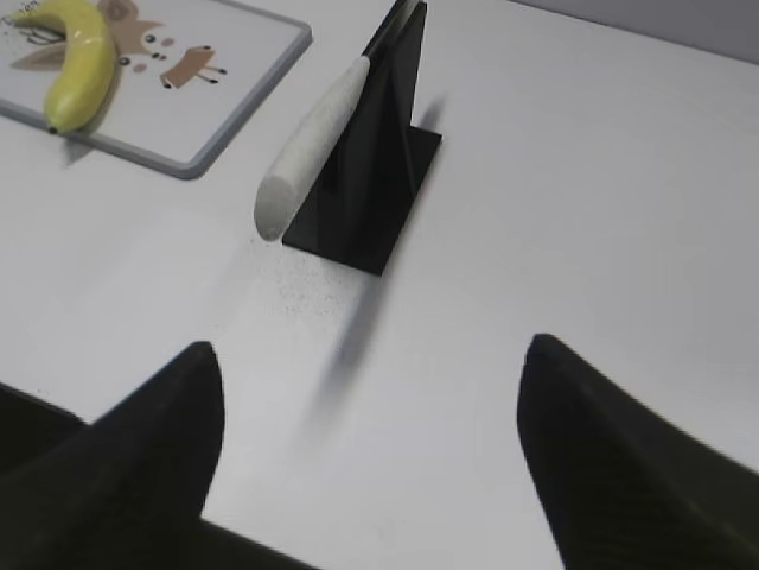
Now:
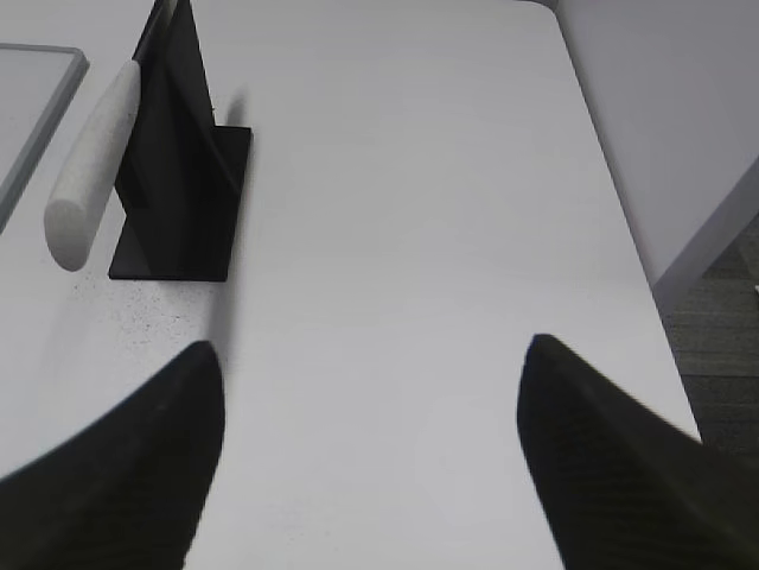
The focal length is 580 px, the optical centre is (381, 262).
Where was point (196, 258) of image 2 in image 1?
[360, 246]
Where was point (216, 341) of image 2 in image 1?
[356, 329]
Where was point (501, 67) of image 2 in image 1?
[718, 132]
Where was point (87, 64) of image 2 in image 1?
[311, 40]
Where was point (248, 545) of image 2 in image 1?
[337, 533]
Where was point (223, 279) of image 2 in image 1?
[379, 273]
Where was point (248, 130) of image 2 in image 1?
[439, 136]
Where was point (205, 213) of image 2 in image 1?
[379, 206]
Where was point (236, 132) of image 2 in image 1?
[427, 136]
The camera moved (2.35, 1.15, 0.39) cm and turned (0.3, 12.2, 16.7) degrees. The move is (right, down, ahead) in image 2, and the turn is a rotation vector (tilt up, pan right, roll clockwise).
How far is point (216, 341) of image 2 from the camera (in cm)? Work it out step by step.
Same point in image 1: (356, 329)
Lens distortion: small
Without the rotation = (356, 329) rotated by (-0.3, -12.2, -16.7) degrees = (253, 357)
Shift in x = 253 - 216 = 37 px
Pixels from centre = 253 - 381 = -128 px
Depth = (focal length * move right - pixels from centre * move ahead) / shift = (580 * 2.35 - (-128) * 0.39) / 37 = (1363 - (-49.92)) / 37 = 1412.92 / 37 = 38.2 cm
